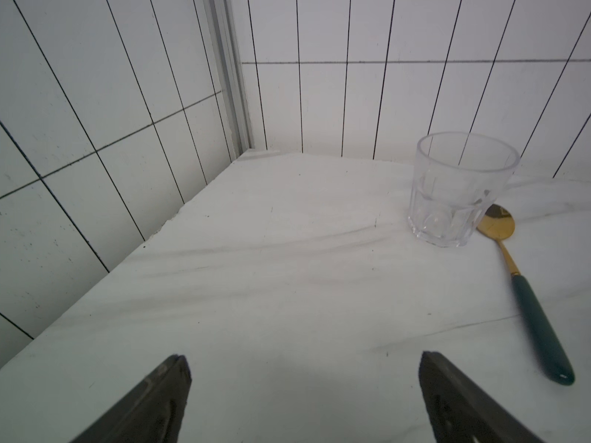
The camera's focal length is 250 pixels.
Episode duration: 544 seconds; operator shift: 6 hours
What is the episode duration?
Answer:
544 seconds
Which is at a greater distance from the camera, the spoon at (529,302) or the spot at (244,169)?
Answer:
the spot at (244,169)
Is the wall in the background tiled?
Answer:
Yes, it is.
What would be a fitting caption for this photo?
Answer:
A clear tumbler and a green-handled spoon rest on a white marbled surface.
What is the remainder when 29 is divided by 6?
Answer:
The remainder is 5.
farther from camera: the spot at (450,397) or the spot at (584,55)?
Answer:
the spot at (584,55)
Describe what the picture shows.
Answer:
Two dark gripper fingers reach in over a white marbled surface, where a clear cup and a gold spoon with a green handle sit near white tiled walls.
